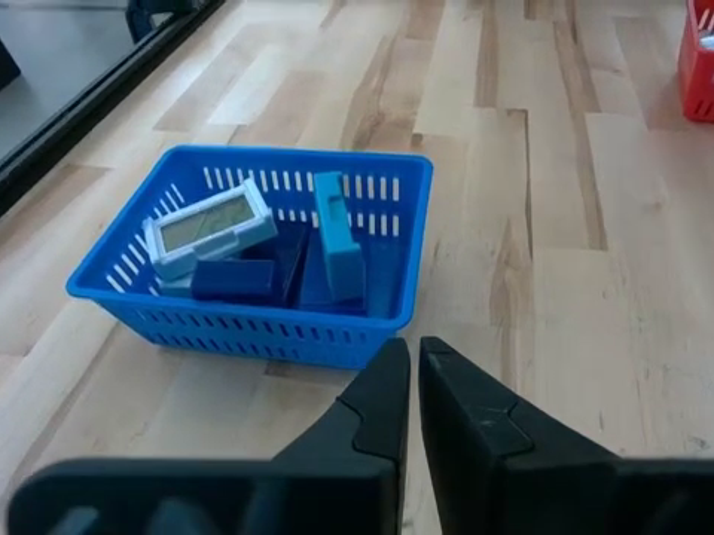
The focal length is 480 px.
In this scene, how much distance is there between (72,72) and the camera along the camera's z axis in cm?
238.6

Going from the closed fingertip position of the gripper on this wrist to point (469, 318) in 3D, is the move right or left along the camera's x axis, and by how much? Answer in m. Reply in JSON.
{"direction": "right", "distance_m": 0.047}

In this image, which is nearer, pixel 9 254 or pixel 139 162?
pixel 9 254

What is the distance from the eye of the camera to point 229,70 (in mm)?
473

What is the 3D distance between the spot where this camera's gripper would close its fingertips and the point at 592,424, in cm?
14.8

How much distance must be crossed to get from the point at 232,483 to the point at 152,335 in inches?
9.02

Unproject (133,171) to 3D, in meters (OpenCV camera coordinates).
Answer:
(-0.170, -0.073, 0.371)

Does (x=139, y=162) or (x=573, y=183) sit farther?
(x=139, y=162)

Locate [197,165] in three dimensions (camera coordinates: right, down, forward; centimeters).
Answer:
(-9.3, -6.0, 28.4)

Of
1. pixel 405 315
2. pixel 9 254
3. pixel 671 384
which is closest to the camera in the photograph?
pixel 405 315

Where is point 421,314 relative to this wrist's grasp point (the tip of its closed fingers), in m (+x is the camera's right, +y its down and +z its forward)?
(0.022, 0.005, 0.152)

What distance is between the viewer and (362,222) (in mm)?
288

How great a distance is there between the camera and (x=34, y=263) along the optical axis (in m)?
0.311

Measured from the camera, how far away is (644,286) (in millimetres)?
260

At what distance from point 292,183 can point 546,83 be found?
26.4 cm

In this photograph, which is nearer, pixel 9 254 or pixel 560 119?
pixel 9 254

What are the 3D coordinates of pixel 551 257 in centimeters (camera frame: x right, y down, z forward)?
(11.4, -0.6, 28.0)

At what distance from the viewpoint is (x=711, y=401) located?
214mm

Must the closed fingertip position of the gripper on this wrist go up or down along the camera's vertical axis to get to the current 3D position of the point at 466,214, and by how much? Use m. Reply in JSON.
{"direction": "up", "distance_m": 0.054}

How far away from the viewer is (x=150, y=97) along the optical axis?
1.467 ft

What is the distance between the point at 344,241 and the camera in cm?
22.6

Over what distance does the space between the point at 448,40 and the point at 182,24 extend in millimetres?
287

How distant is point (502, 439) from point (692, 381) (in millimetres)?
215

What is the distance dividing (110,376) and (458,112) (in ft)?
1.025

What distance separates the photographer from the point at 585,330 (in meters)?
0.245

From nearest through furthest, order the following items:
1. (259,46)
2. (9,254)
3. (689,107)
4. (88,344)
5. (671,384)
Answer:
(671,384) < (88,344) < (9,254) < (689,107) < (259,46)

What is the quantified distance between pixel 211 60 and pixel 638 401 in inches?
18.71
